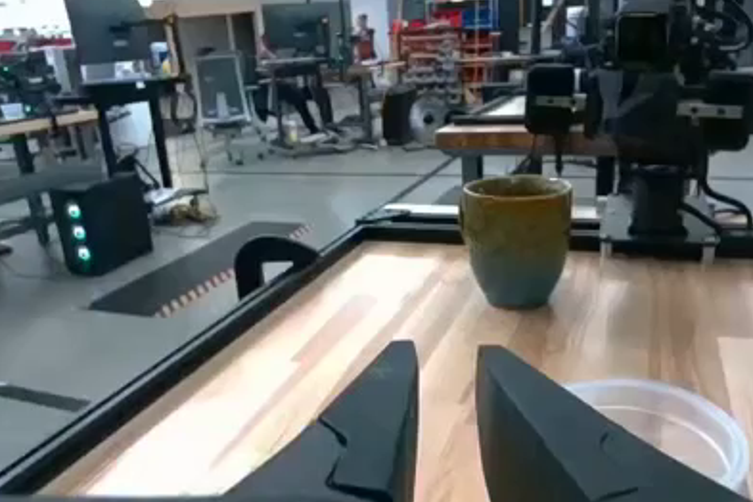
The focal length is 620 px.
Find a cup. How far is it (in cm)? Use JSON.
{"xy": [514, 205], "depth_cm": 63.0}
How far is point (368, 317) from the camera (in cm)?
68.9
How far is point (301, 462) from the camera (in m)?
0.066
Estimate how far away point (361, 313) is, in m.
0.702
